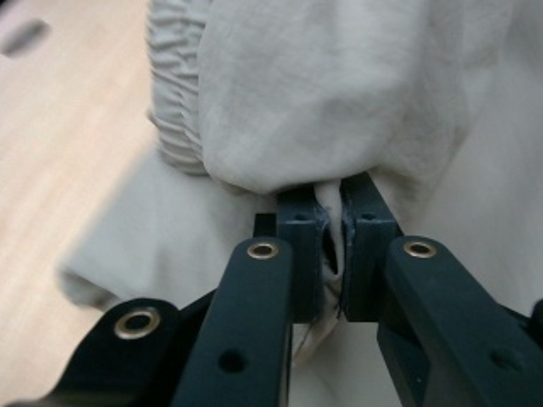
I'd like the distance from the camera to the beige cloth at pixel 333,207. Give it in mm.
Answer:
Close to 94 mm.
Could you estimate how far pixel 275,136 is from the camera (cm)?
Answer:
9 cm or so.
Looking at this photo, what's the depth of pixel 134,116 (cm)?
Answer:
24 cm from the camera.
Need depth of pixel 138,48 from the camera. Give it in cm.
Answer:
Approximately 29 cm.
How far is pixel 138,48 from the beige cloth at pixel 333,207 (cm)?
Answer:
Somewhere around 26 cm.
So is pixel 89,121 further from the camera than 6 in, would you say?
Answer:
Yes.
